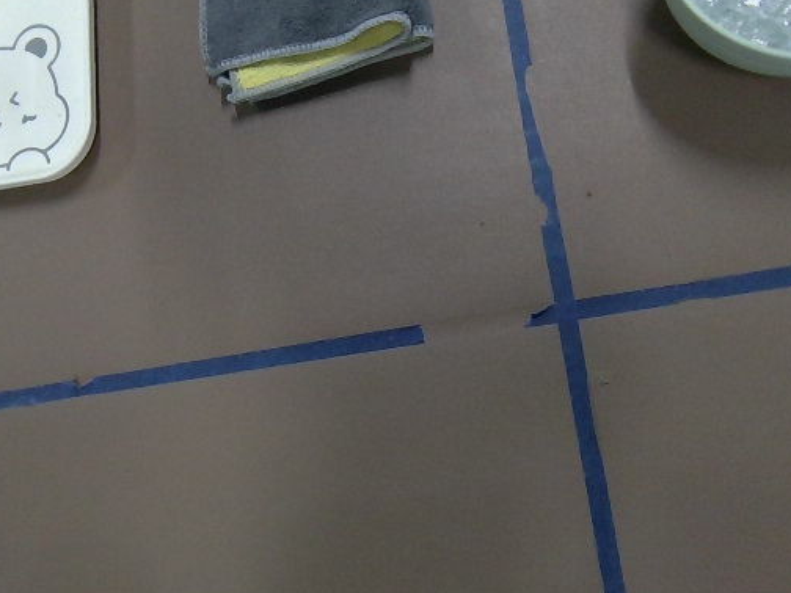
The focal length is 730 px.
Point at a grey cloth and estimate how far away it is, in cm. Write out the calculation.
Location: (273, 0)
Edges: (201, 23), (430, 19)
Apparent size = sqrt((430 - 201)^2 + (23 - 19)^2) = 229 px
Physical size: about 12.8 cm
Depth = focal length * physical size / apparent size = 730 * 12.8 / 229 = 40.8 cm
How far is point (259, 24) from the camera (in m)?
0.396
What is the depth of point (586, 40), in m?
0.378
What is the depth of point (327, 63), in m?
0.390
